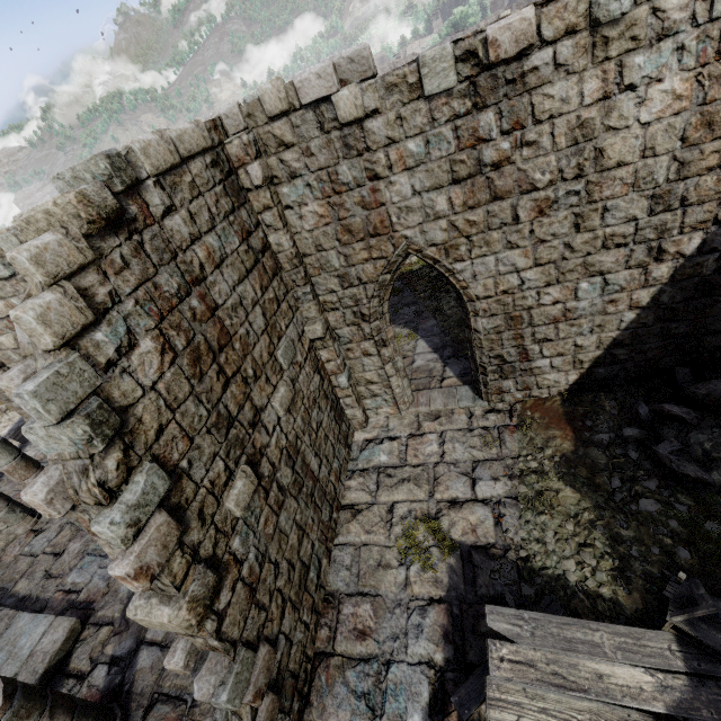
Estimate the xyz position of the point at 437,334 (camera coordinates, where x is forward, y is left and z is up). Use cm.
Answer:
(1134, -243, 83)

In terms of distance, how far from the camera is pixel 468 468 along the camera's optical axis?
7.32 m

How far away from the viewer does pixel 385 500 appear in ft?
24.1

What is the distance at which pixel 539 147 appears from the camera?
508 centimetres

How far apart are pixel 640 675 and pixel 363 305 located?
639 centimetres

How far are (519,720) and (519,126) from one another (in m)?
7.20

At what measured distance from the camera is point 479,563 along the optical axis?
5938 millimetres

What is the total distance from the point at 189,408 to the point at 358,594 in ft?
14.5

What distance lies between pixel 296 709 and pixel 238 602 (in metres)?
2.19

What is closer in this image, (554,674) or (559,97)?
(554,674)

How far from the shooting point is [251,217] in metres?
5.94

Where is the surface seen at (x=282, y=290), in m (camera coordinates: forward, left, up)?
(6.57, 1.43, 1.28)

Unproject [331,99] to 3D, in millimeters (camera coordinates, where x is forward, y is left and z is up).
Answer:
(5129, 409, 3710)

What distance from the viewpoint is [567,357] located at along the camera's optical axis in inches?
285

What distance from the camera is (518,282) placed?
21.0ft

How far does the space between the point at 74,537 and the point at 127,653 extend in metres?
4.56

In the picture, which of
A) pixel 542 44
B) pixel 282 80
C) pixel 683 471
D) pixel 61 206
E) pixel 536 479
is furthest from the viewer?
pixel 536 479

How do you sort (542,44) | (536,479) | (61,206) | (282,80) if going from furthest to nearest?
(536,479) → (282,80) → (542,44) → (61,206)

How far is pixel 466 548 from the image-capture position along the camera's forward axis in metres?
6.18

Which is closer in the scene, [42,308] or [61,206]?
[42,308]

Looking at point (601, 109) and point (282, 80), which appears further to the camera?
point (282, 80)

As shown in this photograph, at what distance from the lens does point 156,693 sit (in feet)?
19.9

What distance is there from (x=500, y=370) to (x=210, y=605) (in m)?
6.47
